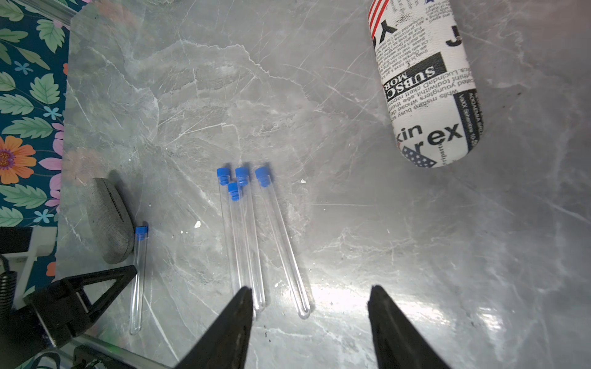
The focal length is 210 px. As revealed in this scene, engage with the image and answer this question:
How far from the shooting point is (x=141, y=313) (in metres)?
0.337

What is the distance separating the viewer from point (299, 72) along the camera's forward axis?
246 mm

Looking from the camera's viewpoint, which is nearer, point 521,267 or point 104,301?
point 521,267

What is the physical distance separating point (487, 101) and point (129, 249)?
51.2 cm

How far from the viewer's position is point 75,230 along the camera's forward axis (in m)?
0.455

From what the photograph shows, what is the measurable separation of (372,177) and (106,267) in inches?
19.81

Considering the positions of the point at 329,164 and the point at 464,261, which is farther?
the point at 329,164

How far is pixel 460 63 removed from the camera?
14.7 cm

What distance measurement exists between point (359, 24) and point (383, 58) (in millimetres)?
70

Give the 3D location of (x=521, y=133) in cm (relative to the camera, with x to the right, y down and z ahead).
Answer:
(16.7, -3.3, 15.8)

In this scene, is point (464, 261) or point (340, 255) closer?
point (464, 261)

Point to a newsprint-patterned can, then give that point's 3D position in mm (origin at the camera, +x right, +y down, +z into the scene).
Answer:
(425, 79), at (91, -71, 155)

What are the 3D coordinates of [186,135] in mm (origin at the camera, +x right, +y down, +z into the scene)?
(-186, -65, 323)

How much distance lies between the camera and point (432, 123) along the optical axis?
0.152 metres

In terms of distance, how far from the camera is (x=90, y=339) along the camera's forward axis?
1.279 ft

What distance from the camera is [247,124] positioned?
0.273 metres

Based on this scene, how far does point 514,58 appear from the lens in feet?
0.536

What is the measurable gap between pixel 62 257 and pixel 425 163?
737 millimetres
